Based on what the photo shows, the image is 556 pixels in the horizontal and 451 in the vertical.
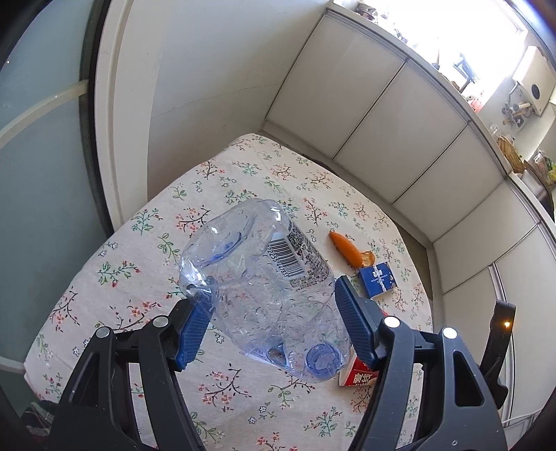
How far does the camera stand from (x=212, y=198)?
12.36 inches

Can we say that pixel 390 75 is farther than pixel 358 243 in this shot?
Yes

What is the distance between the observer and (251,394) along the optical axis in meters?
0.177

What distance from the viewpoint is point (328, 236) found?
0.367 m

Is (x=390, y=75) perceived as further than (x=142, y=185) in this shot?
Yes

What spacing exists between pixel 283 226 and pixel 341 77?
92.6 cm

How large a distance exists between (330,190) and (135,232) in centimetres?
37.7

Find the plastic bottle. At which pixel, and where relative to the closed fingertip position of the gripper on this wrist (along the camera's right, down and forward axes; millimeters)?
(264, 288), offset (-6, -4, -25)

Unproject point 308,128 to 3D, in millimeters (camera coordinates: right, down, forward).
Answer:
(144, -472, 940)

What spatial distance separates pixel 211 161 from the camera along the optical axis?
0.356 m

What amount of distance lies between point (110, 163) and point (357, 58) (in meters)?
0.937

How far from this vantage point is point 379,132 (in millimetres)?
820

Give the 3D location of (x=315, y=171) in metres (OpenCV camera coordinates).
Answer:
(0.085, -0.124, 0.465)

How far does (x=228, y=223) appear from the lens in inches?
3.97

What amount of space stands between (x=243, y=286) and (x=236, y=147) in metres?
0.371

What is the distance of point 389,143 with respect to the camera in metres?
0.834

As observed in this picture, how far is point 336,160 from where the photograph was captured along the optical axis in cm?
99.6
